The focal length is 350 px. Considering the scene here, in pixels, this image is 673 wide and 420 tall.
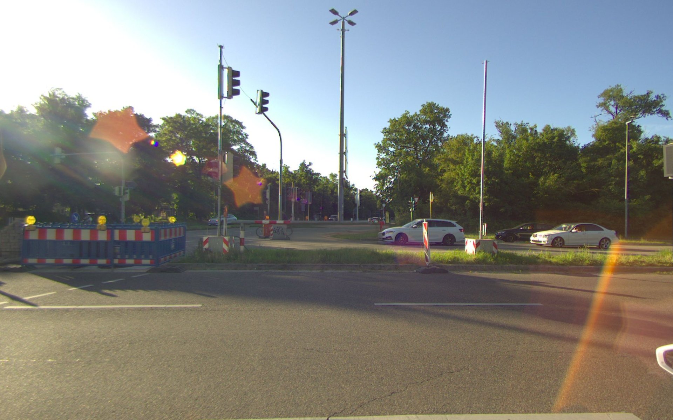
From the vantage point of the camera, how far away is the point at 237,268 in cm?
897

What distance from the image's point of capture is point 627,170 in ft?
114

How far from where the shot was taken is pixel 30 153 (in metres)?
39.6

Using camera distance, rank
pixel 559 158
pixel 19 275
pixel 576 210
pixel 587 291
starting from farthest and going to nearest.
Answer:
1. pixel 559 158
2. pixel 576 210
3. pixel 19 275
4. pixel 587 291

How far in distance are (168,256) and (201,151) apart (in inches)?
2288

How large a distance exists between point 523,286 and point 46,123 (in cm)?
6022

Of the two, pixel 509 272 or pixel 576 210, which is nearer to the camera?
pixel 509 272

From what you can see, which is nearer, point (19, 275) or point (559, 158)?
point (19, 275)

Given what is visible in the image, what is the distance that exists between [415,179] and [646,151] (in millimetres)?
25559

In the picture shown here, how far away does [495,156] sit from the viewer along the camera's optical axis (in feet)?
114

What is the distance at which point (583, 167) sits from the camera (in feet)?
141

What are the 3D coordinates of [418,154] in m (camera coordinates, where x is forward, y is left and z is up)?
(62.54, -14.42, 10.03)

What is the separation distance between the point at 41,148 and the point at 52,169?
98.5 inches

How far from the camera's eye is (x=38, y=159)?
133 feet

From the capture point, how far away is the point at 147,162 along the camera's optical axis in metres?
52.3

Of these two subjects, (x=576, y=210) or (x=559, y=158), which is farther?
(x=559, y=158)

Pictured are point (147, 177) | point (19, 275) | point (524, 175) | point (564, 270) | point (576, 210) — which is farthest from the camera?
point (147, 177)

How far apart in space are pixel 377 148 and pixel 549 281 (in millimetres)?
53467

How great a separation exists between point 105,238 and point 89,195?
146 feet

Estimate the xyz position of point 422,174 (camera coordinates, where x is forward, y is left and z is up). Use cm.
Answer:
(5105, -1239, 535)

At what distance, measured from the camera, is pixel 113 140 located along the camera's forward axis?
155 feet

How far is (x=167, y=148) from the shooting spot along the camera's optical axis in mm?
58264

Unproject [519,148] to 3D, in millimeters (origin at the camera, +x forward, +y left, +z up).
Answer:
(43042, -22463, 7734)
